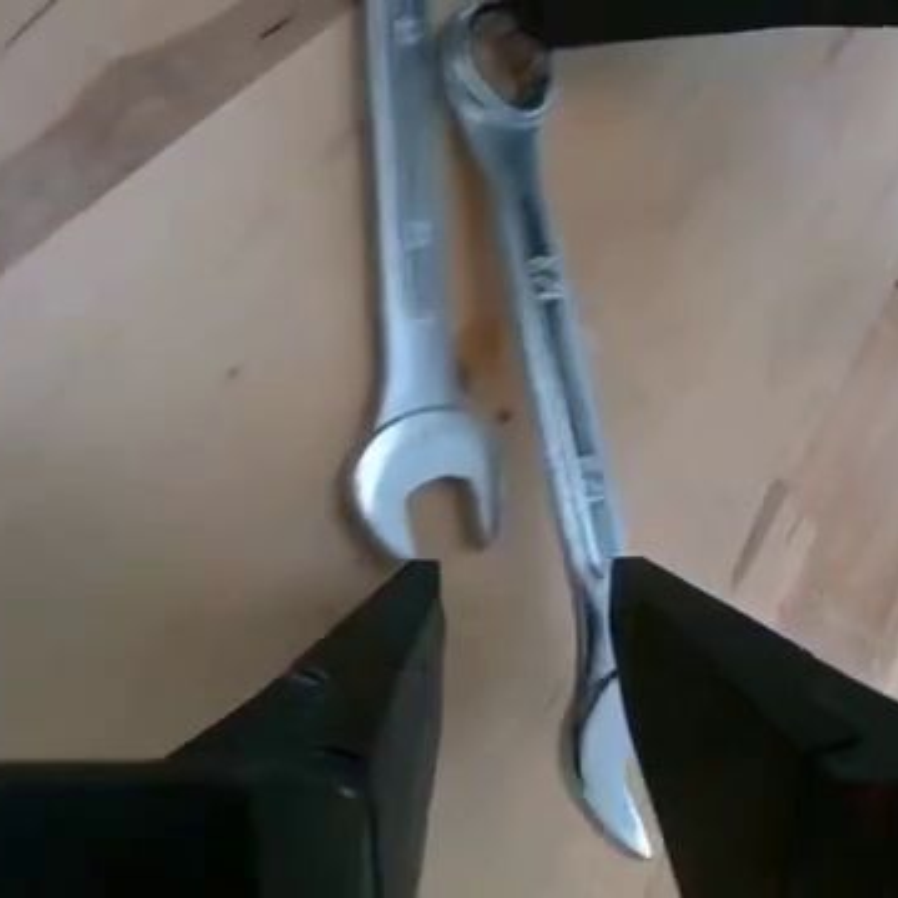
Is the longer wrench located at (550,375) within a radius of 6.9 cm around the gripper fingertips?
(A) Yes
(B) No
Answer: (A) Yes
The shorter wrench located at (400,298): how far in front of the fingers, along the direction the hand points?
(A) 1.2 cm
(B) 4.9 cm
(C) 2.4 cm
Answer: (C) 2.4 cm
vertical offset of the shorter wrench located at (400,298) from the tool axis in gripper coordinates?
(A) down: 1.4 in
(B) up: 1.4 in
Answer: (B) up: 1.4 in
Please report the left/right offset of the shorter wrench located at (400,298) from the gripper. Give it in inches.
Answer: Left: 0.7 in.
